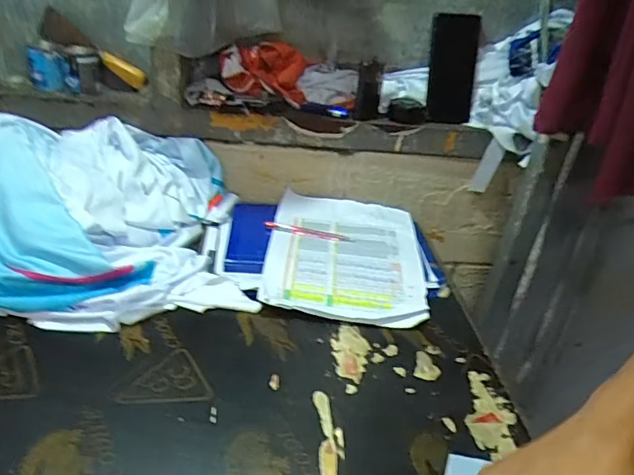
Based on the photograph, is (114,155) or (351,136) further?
(351,136)

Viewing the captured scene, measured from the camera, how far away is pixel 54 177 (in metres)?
0.611

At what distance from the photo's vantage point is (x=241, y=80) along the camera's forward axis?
2.515ft

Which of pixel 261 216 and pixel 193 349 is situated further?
pixel 261 216

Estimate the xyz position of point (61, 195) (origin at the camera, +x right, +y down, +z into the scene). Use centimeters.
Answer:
(-32.1, -5.3, 60.4)

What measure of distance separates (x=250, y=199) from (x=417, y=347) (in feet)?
1.287

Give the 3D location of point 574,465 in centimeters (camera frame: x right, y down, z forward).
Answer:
(15.7, 13.9, 29.9)

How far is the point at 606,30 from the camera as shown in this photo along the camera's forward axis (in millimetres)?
612

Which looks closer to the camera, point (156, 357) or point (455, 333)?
point (156, 357)

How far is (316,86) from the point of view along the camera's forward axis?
2.555ft

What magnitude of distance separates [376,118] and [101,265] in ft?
1.525

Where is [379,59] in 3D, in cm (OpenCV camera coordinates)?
(9.8, -28.0, 76.4)

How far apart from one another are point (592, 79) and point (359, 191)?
369 mm

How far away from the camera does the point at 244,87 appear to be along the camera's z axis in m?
0.771

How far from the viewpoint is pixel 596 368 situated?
936 millimetres

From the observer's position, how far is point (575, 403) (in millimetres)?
951

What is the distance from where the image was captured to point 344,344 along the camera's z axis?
1.877 ft

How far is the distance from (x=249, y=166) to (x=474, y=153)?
374mm

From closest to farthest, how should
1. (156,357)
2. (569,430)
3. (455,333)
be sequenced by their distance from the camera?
1. (569,430)
2. (156,357)
3. (455,333)

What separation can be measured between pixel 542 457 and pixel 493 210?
624 millimetres

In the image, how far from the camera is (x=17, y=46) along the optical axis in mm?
696

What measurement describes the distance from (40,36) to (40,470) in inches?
24.00

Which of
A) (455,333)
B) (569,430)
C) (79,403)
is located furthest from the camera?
(455,333)
